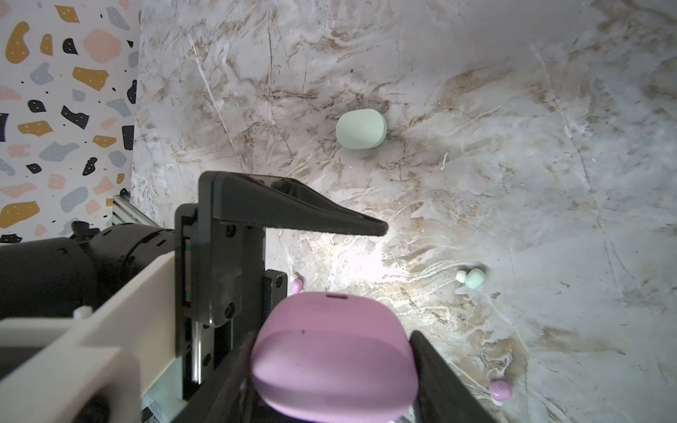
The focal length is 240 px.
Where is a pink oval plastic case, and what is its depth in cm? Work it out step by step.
Pixel: (330, 359)
Opposite edges: (250, 357), (413, 357)
Apparent size = 413 − 250 = 163 px
True size ≈ 5.5 cm
Distance = focal length × true size ÷ apparent size = 240 × 5.5 ÷ 163 = 8.1 cm
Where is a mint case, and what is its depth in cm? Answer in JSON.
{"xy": [360, 129], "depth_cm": 27.2}
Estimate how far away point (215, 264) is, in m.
0.114
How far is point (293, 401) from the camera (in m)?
0.080
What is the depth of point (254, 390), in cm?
8.8
